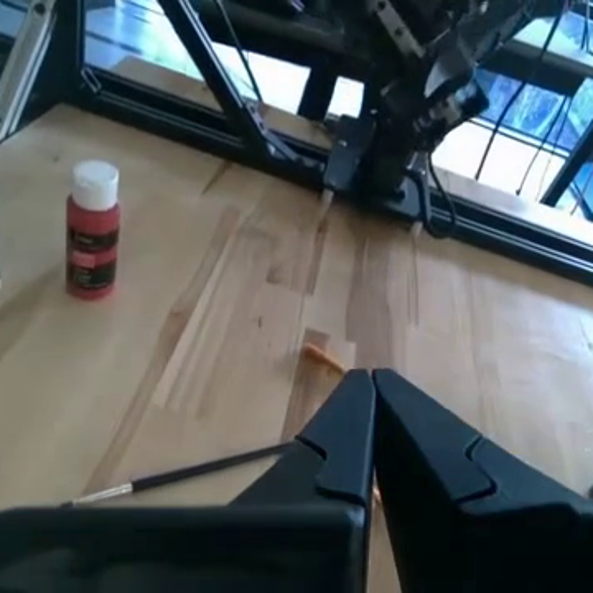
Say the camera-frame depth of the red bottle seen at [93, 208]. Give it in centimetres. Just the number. 33.8
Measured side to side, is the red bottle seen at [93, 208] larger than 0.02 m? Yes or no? Yes
